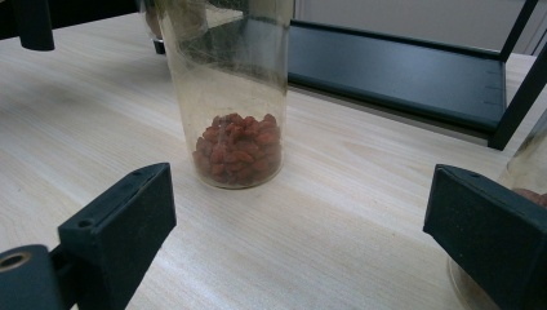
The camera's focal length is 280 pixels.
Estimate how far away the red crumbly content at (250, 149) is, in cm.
17.3
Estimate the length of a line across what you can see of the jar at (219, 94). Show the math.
Physical size ≈ 6.0 cm
Opposite edges: (177, 94), (285, 94)
Apparent size = 285 - 177 = 108 px
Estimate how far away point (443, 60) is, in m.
0.34
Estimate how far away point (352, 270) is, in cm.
13.6
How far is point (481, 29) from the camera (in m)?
1.30
